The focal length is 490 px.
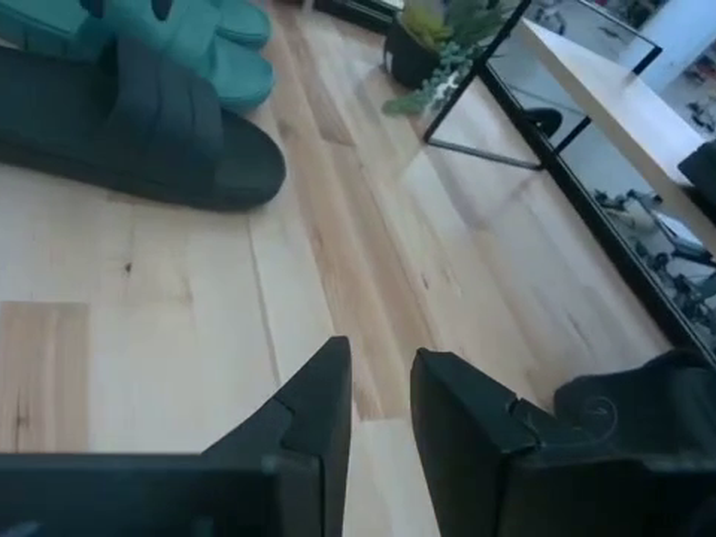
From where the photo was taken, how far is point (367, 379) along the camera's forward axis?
29.4 centimetres

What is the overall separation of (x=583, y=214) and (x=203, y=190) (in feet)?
1.616

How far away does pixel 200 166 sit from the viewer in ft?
0.952

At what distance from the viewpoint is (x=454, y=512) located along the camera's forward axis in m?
0.078

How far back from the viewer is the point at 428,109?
590 mm

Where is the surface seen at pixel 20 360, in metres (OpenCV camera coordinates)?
(-0.150, 0.041, 0.205)

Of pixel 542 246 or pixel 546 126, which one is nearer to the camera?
pixel 542 246

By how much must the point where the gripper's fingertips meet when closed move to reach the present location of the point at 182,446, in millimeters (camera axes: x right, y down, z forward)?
(-85, 63, 107)

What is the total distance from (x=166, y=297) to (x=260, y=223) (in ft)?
0.310

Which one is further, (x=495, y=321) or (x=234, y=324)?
(x=495, y=321)

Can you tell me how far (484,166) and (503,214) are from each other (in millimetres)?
79

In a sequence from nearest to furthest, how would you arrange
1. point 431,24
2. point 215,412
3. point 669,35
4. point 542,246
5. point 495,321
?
point 215,412
point 495,321
point 542,246
point 431,24
point 669,35

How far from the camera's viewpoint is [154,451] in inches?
8.34

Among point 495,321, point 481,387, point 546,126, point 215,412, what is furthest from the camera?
point 546,126

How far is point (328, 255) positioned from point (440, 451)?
0.880 ft

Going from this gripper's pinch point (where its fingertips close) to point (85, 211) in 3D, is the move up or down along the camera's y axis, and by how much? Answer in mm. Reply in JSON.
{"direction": "up", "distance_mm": 52}

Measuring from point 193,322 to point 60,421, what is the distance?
0.261 feet

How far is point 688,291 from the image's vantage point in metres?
2.942

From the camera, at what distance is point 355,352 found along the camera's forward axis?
0.303 m

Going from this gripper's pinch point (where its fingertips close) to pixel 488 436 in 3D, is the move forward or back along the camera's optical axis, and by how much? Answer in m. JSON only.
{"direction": "back", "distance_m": 0.045}

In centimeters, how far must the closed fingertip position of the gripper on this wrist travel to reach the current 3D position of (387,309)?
23.2

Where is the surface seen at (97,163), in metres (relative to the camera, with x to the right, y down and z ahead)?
(-0.150, -0.061, 0.271)

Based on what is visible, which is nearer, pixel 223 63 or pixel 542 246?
pixel 223 63

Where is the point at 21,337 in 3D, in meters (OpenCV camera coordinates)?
(-0.153, 0.032, 0.212)

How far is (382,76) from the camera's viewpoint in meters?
0.602

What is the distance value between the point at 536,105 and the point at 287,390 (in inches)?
29.72

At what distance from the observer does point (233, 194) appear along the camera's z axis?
31.2 cm
